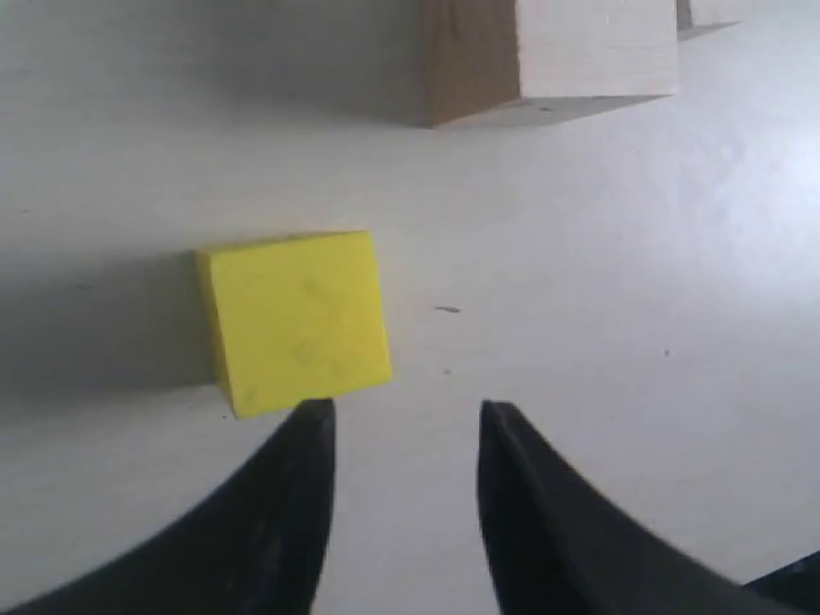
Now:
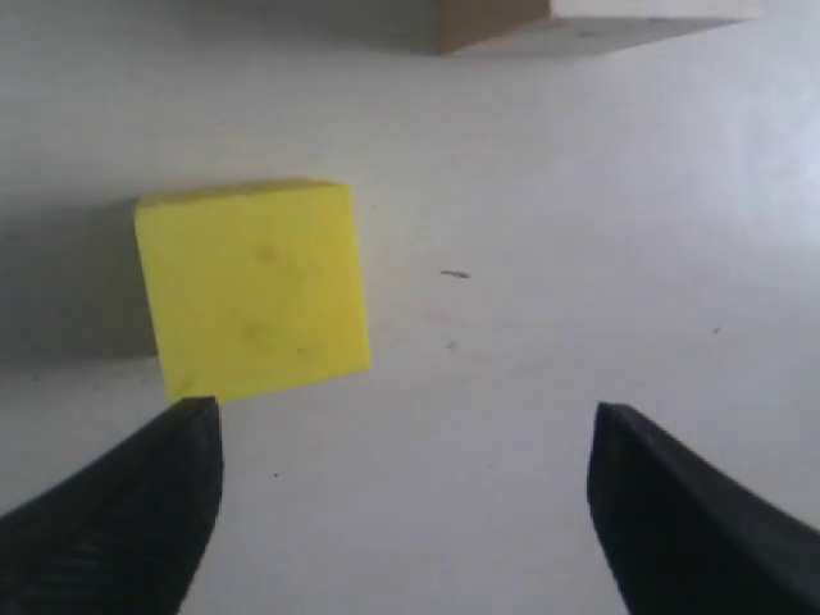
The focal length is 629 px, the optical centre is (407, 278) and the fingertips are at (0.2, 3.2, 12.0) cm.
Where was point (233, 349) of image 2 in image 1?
[288, 365]
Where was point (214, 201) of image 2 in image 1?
[271, 247]
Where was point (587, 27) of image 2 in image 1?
[547, 104]
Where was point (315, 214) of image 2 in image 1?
[347, 255]
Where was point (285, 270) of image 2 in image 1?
[326, 301]
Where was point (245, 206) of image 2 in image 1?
[294, 250]
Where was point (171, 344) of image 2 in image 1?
[238, 363]
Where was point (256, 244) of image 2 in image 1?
[304, 280]
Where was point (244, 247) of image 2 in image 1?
[294, 283]
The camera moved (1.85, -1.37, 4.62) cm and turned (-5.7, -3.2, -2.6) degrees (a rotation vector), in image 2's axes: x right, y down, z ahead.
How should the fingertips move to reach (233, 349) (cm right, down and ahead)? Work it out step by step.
Match in image 1: (288, 365)
Lens distortion: small
Without the rotation = (288, 365) rotated by (5.7, 3.2, 2.6) degrees = (323, 297)
Disparity in x = 323 − 233 = 90 px
Pixels from centre = 323 − 407 = -84 px
Depth = (focal length × move right − pixels from centre × move ahead) / disparity = (629 × 1.85 − (-84) × 4.62) / 90 = (1163.65 − (-388.08)) / 90 = 1551.73 / 90 = 17.2 cm
Right of the camera = (x − centre x) × depth / focal length = (233 − 407) × 17.2 / 629 = -4.8 cm
Down from the camera = (y − centre y) × depth / focal length = (349 − 278) × 17.2 / 629 = 1.9 cm
From the fingertips = (right, down, depth) − fingertips = (-4.8, 1.9, 17.2) − (0.2, 3.2, 12.0) = (-5.0, -1.3, 5.2) cm
Would closing now pinch that exact spot? no
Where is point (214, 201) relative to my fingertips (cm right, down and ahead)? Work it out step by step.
Match in image 1: (271, 247)
Lens distortion: small
Without the rotation = (271, 247) rotated by (5.7, 3.2, 2.6) degrees = (309, 179)
Disparity in x = 309 − 214 = 95 px
Pixels from centre = 309 − 407 = -98 px
Depth = (focal length × move right − pixels from centre × move ahead) / disparity = (629 × 1.85 − (-98) × 4.62) / 95 = (1163.65 − (-452.76)) / 95 = 1616.41 / 95 = 17.0 cm
Right of the camera = (x − centre x) × depth / focal length = (214 − 407) × 17.0 / 629 = -5.2 cm
Down from the camera = (y − centre y) × depth / focal length = (201 − 278) × 17.0 / 629 = -2.1 cm
From the fingertips = (right, down, depth) − fingertips = (-5.2, -2.1, 17.0) − (0.2, 3.2, 12.0) = (-5.4, -5.3, 5.0) cm
Would closing now pinch that exact spot? no
